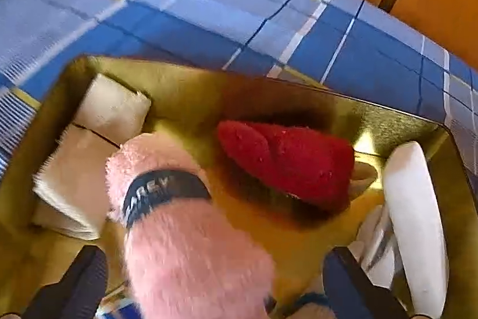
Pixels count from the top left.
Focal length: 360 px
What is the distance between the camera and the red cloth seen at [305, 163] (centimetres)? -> 21.0 centimetres
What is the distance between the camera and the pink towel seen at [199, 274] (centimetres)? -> 12.5 centimetres
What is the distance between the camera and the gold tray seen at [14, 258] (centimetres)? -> 17.0 centimetres
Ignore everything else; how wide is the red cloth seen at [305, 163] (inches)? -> 1.6 inches
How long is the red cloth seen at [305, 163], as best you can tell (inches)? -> 3.5 inches
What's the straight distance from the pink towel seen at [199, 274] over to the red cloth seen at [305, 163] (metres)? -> 0.111 metres
